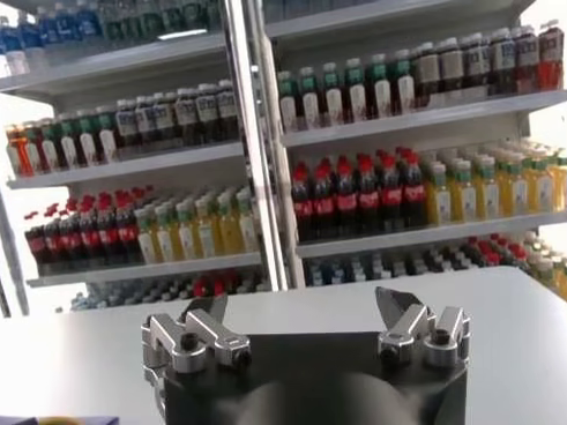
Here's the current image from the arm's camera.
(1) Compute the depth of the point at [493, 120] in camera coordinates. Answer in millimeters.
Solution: 1409 mm
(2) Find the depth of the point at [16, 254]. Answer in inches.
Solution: 82.7 in
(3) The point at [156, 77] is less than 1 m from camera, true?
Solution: No
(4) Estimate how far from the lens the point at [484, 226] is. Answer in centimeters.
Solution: 112.7 cm
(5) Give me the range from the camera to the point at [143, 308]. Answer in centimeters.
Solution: 73.7 cm
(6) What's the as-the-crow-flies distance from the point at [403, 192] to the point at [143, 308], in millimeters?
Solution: 819 mm
